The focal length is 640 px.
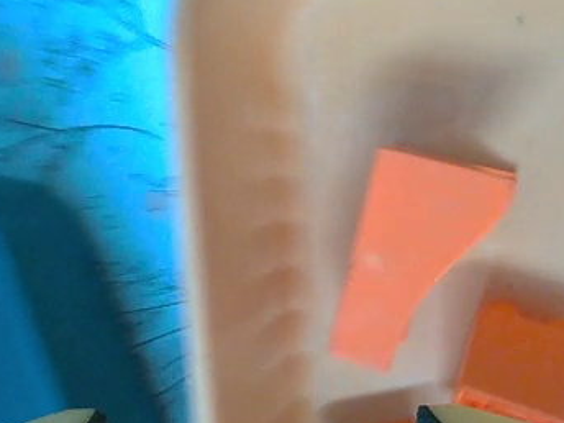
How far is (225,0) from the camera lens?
0.166 metres

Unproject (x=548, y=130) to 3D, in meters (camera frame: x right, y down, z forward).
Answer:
(0.080, -0.025, 0.196)

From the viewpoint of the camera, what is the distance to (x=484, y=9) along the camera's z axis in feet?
0.642

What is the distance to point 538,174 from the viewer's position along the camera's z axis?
198 millimetres

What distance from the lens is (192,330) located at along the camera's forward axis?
0.167 meters

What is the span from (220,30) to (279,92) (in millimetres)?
42

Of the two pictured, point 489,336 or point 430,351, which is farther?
point 430,351

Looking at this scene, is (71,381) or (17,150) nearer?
(71,381)

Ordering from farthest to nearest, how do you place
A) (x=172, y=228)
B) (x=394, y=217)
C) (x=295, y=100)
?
1. (x=172, y=228)
2. (x=295, y=100)
3. (x=394, y=217)

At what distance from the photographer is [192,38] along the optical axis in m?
0.160

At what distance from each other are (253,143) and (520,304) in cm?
9.7

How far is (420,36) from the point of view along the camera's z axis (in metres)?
0.202

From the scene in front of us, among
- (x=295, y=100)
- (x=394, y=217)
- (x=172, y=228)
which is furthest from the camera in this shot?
(x=172, y=228)

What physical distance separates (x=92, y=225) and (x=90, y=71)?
6.0 centimetres

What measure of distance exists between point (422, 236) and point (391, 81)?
0.188 feet

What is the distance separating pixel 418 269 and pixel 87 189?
137 millimetres

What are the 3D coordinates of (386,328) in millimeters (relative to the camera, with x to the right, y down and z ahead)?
(29, 33, 184)

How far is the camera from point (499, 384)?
180 mm

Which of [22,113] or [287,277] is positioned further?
[22,113]

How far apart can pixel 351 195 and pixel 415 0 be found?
0.214 ft

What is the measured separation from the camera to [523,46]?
0.195m

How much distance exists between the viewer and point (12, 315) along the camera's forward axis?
187 millimetres

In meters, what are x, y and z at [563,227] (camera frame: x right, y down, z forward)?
(0.085, 0.005, 0.198)
